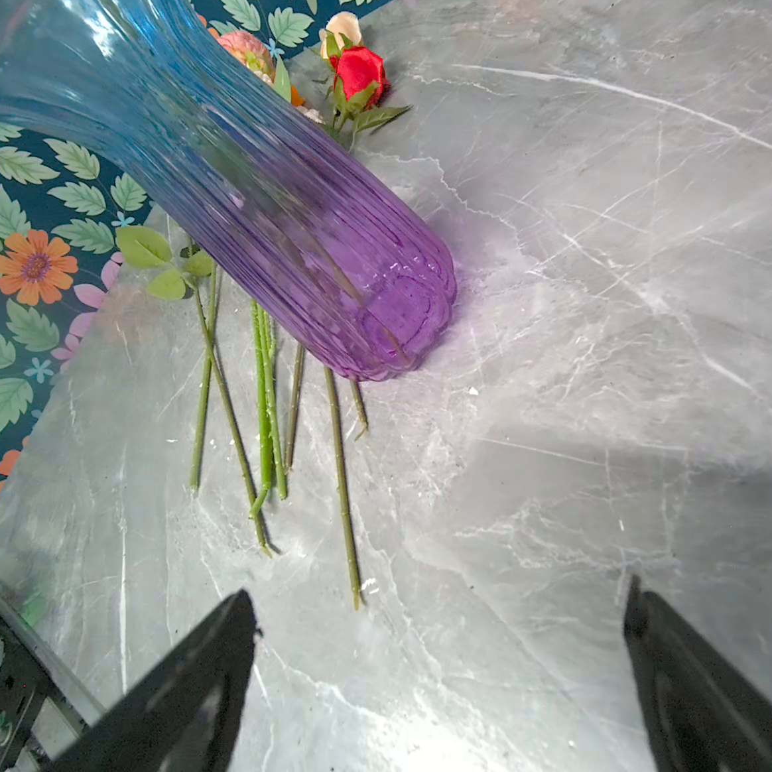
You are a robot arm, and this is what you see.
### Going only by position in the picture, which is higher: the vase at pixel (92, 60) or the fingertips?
The vase at pixel (92, 60)

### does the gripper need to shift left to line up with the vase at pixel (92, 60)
Yes

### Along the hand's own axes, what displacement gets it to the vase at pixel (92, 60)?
Left: 11.4 centimeters; up: 10.5 centimeters; forward: 11.4 centimeters

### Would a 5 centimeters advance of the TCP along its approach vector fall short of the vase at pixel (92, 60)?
Yes

